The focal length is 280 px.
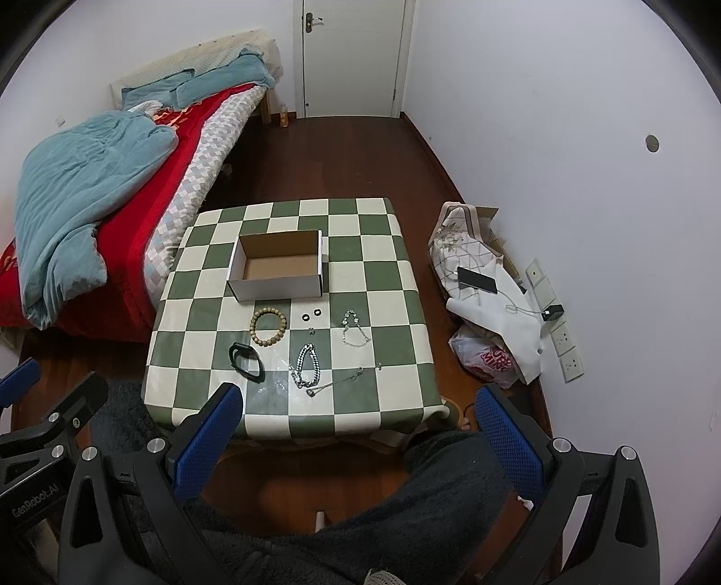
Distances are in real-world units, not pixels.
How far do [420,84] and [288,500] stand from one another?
97.76 inches

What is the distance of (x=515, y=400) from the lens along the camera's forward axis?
843mm

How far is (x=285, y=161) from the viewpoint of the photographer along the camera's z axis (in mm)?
1575

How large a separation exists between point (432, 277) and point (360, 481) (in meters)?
0.834

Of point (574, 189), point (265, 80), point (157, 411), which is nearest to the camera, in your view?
point (157, 411)

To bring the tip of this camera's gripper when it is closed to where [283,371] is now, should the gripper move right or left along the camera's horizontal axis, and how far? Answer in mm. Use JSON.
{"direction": "left", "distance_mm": 130}

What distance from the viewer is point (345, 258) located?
594 millimetres

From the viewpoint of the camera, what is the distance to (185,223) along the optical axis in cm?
67.5

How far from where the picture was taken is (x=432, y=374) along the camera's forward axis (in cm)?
47.0

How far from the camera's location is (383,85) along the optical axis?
1.798 metres

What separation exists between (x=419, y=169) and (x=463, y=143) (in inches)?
16.87

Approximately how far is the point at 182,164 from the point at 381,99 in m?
1.927

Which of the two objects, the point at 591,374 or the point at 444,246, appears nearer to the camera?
the point at 591,374

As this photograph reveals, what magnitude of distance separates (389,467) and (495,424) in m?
0.796

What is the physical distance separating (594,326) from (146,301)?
1229 mm

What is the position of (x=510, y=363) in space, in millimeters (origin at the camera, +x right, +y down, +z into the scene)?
(462, 177, 744)

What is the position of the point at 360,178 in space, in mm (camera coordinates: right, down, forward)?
(9, -735, 1493)

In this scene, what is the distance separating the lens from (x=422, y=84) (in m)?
1.500

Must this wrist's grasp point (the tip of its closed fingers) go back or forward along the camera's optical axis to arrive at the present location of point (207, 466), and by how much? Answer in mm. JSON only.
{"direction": "back", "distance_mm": 60}

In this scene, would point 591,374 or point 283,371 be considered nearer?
point 283,371

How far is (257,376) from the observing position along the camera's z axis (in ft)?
1.423

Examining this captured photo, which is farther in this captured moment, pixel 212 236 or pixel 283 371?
pixel 212 236

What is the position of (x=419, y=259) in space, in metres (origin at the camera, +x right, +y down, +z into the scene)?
(0.268, -0.204, 1.193)

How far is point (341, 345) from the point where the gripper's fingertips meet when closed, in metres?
0.361

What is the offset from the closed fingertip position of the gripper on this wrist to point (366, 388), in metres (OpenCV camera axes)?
(0.012, 0.101, 0.321)

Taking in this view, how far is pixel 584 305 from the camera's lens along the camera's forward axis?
61.7cm

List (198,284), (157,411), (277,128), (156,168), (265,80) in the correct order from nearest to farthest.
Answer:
(157,411) < (198,284) < (156,168) < (265,80) < (277,128)
